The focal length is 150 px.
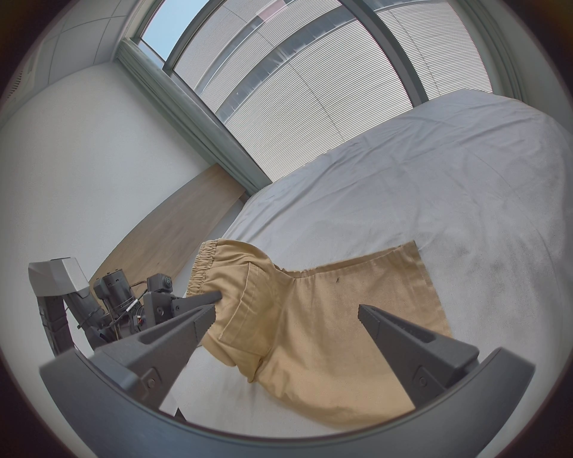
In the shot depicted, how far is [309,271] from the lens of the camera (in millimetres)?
329

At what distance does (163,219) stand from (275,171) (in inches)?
38.17

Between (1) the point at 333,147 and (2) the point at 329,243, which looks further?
(1) the point at 333,147

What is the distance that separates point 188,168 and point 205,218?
50.8cm

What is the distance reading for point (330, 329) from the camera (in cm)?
21.6

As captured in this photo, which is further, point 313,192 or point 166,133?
point 166,133

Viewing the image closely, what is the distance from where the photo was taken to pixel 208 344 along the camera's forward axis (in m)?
0.156

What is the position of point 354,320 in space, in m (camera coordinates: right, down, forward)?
(0.103, 0.140, 0.203)

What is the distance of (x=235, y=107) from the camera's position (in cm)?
103.8

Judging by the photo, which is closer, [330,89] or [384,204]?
[384,204]

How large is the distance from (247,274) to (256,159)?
131.3 centimetres

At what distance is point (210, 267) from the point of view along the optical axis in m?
0.210

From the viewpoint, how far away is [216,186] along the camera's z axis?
124.3 cm

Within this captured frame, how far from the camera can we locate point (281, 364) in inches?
8.48

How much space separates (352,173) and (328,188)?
109 millimetres

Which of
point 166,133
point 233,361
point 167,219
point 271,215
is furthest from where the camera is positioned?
point 166,133

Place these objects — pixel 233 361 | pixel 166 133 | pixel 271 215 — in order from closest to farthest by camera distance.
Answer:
pixel 233 361 < pixel 271 215 < pixel 166 133

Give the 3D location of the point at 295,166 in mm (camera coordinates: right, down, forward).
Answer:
(78, -530, 1258)

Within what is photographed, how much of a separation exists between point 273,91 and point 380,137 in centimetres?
84.2

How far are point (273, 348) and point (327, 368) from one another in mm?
110

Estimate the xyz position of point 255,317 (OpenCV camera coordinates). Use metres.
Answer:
(-0.044, 0.127, 0.201)

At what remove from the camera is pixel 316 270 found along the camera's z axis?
31.8cm

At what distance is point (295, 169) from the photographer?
1177 mm
